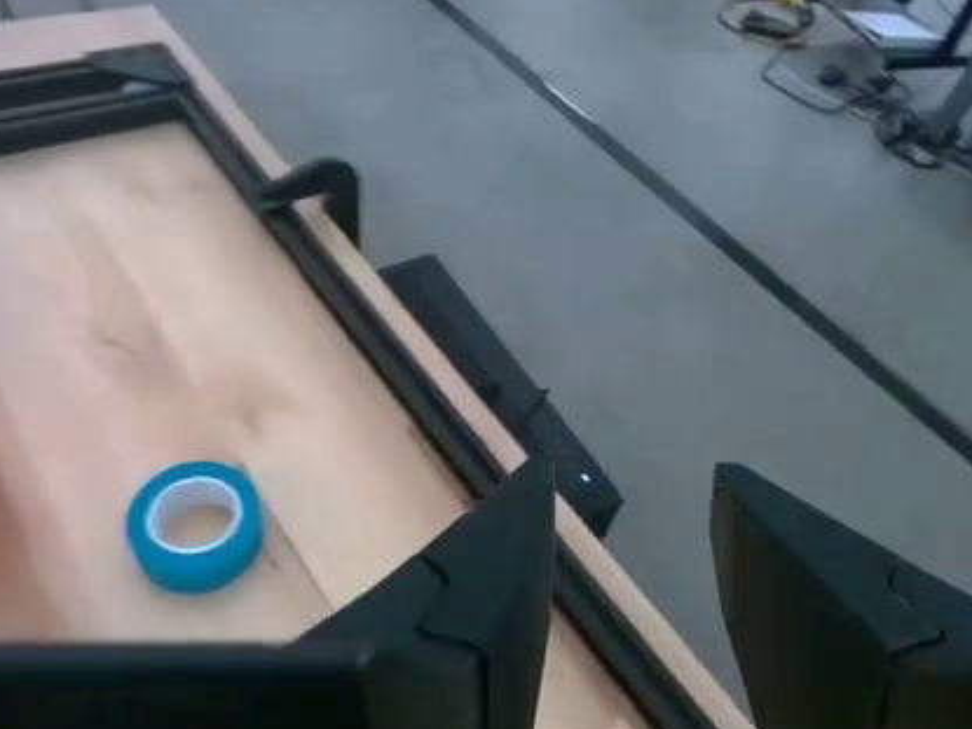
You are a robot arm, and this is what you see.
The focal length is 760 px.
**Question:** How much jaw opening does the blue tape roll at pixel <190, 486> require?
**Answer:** Somewhere near 62 mm.

